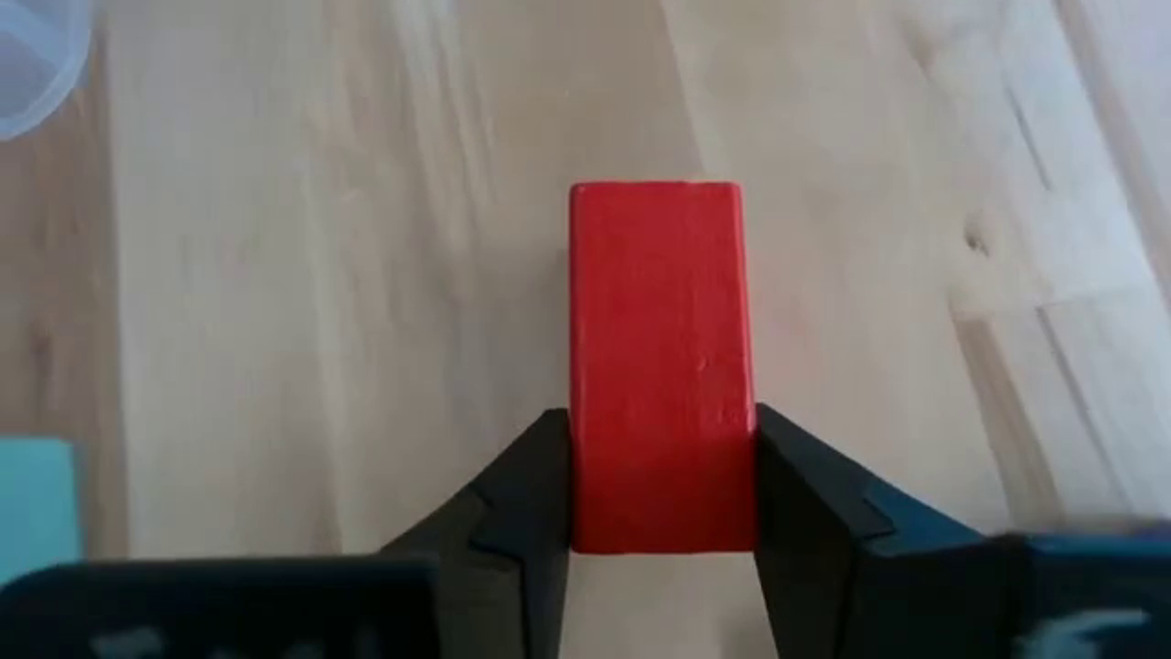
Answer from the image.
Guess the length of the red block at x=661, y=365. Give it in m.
~0.059 m.
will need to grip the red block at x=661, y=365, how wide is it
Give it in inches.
~1.1 in.
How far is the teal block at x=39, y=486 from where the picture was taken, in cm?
~11.7 cm.
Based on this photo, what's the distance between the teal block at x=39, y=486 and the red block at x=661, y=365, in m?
~0.126 m.
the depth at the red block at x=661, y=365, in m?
~0.095 m.
